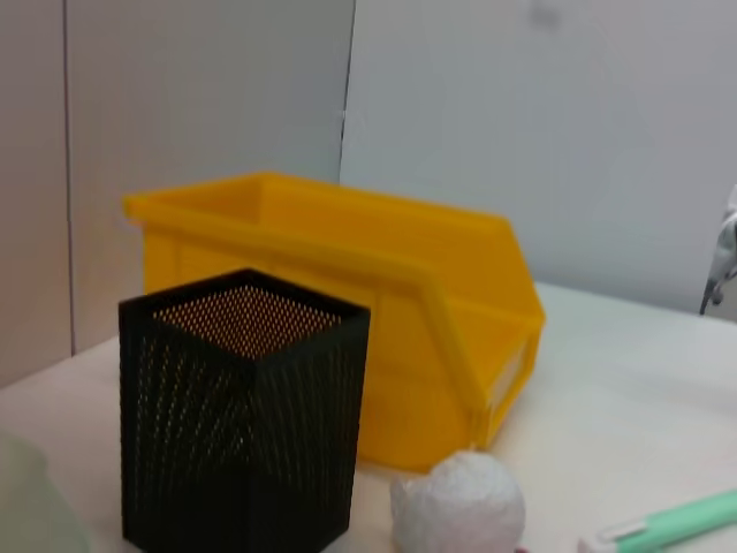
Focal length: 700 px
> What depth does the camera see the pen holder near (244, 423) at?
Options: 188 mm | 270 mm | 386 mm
270 mm
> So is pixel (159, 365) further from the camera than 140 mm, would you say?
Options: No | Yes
Yes
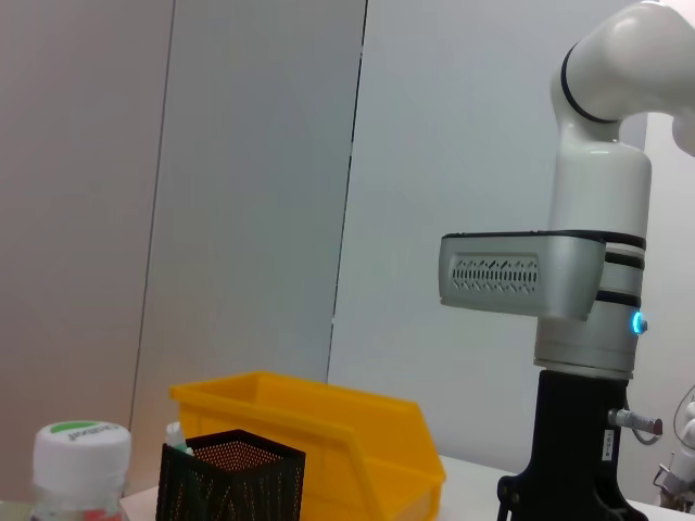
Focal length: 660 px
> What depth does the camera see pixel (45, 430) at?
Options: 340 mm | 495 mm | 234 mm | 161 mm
234 mm
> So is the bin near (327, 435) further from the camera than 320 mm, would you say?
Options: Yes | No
Yes
